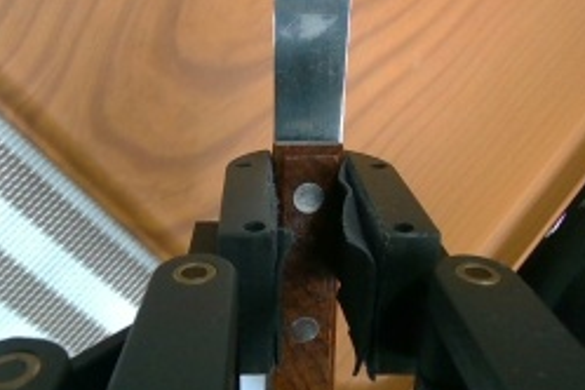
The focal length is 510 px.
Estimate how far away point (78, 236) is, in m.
0.15
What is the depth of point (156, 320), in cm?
6.5
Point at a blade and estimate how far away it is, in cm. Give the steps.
Location: (320, 57)
Opposite edges: (276, 38), (346, 38)
Size in pixels = 346 - 276 = 70 px
Physical size ~ 1.3 cm
Distance = focal length * physical size / size in pixels = 510 * 1.3 / 70 = 9.5 cm
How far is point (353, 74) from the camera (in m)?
0.18
